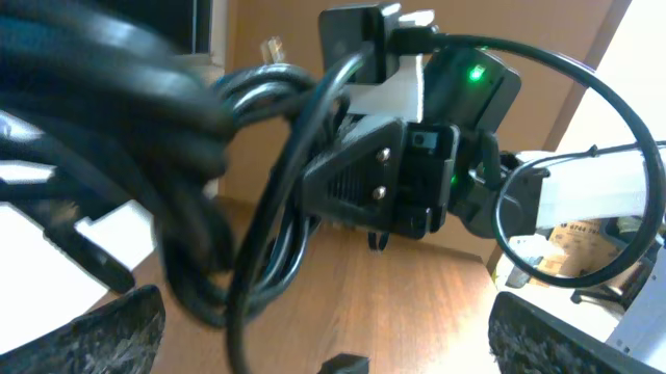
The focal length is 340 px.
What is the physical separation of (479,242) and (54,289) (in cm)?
96.2

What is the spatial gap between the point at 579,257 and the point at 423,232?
125.58 inches

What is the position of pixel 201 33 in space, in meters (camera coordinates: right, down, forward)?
(-0.345, -0.403, 0.874)

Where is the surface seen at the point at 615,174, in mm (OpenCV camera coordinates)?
(237, -12, 280)

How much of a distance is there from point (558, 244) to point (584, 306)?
48.4 centimetres

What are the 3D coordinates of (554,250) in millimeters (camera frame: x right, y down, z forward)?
(1642, 469, 2495)

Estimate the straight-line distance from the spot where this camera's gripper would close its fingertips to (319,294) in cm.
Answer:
65.0

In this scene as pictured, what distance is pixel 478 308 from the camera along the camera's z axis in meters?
0.77

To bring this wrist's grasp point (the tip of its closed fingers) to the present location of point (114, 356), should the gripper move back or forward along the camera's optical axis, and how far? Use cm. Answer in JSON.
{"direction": "back", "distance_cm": 2.1}

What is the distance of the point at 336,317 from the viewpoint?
0.67m

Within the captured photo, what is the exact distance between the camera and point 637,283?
7.915ft

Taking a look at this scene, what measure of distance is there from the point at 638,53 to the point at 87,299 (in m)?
2.26

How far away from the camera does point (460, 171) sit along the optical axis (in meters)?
0.27

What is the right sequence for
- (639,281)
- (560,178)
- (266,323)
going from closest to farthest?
(560,178) → (266,323) → (639,281)

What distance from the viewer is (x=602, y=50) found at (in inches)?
29.19

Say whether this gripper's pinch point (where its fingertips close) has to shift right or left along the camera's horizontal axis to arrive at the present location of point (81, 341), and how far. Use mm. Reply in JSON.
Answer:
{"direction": "left", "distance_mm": 47}

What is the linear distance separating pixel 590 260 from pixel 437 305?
2.67 metres

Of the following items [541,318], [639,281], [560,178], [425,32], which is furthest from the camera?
[639,281]

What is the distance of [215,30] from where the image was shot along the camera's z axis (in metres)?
0.87

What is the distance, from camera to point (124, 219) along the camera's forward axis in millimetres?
619

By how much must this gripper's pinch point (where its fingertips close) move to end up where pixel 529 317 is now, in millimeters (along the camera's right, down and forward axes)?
(48, -3, -15)

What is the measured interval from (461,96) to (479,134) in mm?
37

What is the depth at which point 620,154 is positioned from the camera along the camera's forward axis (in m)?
0.29

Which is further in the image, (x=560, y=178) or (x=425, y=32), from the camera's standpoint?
(x=560, y=178)

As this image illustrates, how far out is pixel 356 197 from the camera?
190 mm

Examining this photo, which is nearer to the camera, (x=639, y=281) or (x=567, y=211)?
(x=567, y=211)
